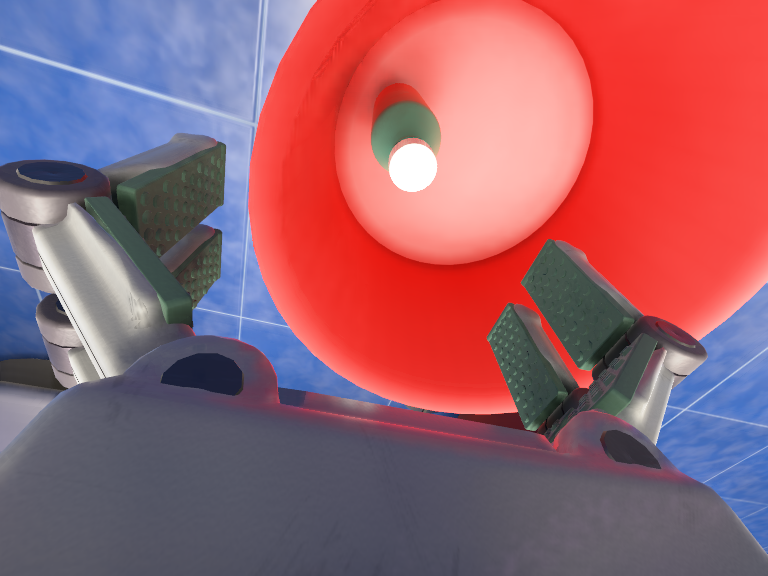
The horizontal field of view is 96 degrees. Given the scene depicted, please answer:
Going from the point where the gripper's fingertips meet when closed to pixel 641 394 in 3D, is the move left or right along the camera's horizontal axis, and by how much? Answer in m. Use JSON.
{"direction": "right", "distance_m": 0.048}

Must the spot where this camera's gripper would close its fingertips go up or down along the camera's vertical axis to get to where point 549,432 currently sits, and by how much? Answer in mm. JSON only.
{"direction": "down", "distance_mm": 52}

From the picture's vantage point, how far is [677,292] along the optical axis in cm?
29.9

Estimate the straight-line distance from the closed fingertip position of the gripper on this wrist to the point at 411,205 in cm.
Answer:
36.2

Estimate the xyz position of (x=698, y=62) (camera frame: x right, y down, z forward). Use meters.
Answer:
(0.224, -0.161, 0.245)

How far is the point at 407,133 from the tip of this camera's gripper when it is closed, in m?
0.157

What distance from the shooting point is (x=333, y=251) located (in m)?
0.369

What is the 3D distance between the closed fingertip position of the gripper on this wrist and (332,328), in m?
0.192

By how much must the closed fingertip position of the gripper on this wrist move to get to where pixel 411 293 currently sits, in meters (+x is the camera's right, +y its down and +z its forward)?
(0.038, 0.019, 0.320)

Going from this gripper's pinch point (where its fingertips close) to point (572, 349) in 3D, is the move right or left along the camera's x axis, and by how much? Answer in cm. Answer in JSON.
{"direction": "right", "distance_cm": 5.8}

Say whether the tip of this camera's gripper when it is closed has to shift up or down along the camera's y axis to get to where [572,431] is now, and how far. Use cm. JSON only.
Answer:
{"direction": "down", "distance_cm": 3.2}

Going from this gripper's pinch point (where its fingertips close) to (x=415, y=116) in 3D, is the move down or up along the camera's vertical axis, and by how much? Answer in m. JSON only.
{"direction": "up", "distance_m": 0.119}

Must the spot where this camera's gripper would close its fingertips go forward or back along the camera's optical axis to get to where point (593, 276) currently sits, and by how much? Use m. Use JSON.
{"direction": "back", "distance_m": 0.025}

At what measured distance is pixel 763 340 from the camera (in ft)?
2.104

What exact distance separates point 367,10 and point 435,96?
0.231 m

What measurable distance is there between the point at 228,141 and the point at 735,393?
1.073 meters

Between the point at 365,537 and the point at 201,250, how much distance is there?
0.103 meters

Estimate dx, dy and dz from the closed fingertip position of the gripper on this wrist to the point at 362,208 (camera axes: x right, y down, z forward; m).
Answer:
(-0.028, -0.098, 0.344)

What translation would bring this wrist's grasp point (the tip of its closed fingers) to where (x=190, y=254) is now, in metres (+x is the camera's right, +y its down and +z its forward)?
(-0.057, 0.001, -0.024)

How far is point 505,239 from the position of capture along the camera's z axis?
50.2 centimetres
